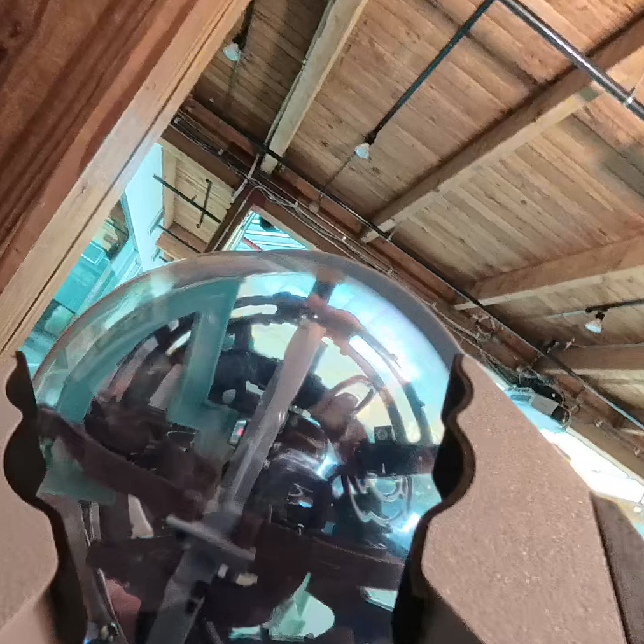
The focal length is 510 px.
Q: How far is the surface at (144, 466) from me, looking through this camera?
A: It's 13.5 cm away.
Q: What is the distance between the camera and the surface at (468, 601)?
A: 6.7 cm or so.
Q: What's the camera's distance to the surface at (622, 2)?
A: Roughly 283.2 cm from the viewpoint.
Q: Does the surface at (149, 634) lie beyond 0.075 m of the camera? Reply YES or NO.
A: YES
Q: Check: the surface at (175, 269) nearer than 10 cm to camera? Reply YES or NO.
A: NO
